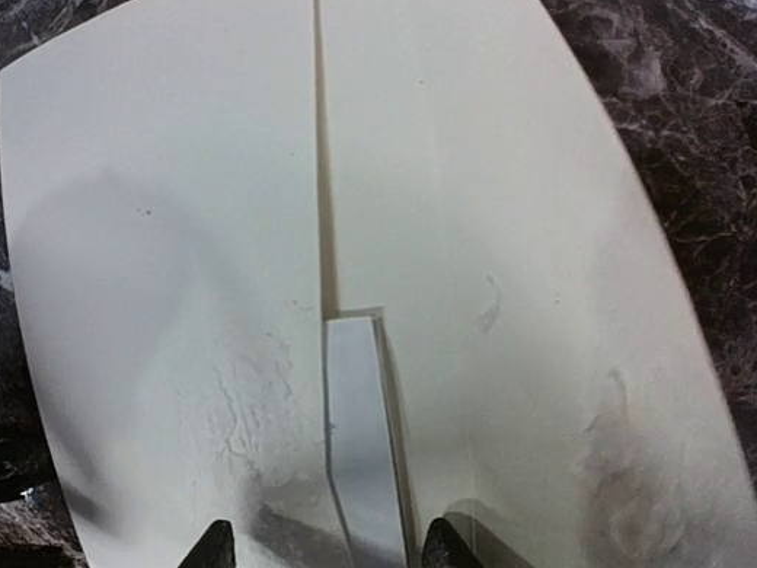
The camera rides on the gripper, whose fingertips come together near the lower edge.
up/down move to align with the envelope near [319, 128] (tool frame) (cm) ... up by 7.5
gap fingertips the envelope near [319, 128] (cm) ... 8.2
